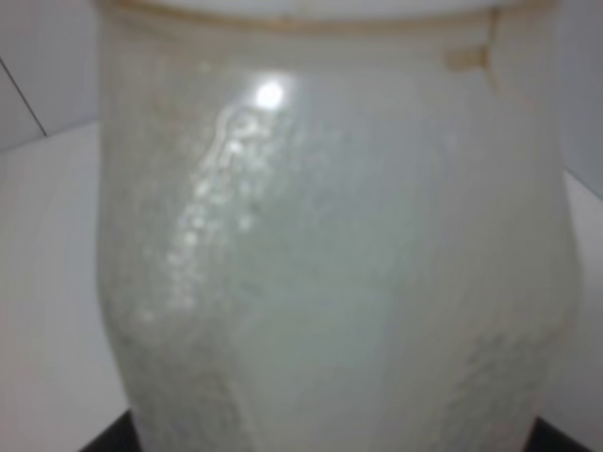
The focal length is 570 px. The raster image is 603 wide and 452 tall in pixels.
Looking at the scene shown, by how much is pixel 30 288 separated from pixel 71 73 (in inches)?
8.15

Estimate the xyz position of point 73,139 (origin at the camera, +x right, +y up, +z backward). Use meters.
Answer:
(-0.212, 0.081, -0.536)

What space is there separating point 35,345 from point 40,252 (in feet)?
0.294

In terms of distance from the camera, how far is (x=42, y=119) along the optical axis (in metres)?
0.517

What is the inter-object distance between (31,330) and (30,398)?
54mm

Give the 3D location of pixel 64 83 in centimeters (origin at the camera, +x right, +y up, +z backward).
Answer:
(-20.7, 12.5, -50.3)

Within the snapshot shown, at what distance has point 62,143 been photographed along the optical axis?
53.4 centimetres

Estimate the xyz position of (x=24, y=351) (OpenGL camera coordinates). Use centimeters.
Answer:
(-16.5, -7.4, -34.4)

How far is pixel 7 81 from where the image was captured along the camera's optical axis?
48.7cm

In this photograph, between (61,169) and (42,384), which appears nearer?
(42,384)

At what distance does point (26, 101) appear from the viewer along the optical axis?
502mm

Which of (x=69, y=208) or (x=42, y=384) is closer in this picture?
(x=42, y=384)

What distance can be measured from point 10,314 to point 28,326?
0.069 ft

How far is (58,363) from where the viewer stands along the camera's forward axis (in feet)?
1.093

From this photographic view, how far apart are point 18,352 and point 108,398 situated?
0.249 ft

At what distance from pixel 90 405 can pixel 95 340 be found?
46mm

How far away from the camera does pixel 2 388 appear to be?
0.324 meters

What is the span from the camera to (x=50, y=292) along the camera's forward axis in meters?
0.381

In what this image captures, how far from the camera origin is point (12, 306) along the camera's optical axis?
376 millimetres

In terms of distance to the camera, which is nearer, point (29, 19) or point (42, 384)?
point (42, 384)

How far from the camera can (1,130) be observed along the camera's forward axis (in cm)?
51.2
